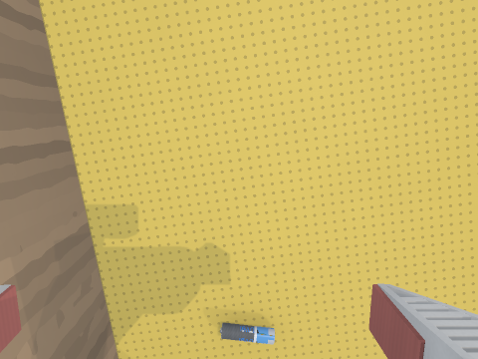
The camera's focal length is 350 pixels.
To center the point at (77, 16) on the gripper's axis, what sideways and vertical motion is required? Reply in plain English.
That's 117 millimeters left and 135 millimeters up.
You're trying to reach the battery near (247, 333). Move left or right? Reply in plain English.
That's right.
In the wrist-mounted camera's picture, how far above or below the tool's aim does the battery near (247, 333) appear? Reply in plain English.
A correction of 147 millimeters down.
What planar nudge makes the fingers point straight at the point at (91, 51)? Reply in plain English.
Move the gripper 107 millimeters left and 107 millimeters up.
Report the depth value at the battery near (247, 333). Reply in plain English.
Roughly 326 millimeters from the viewpoint.
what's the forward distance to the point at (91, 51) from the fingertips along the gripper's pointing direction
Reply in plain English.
Still 220 millimeters.
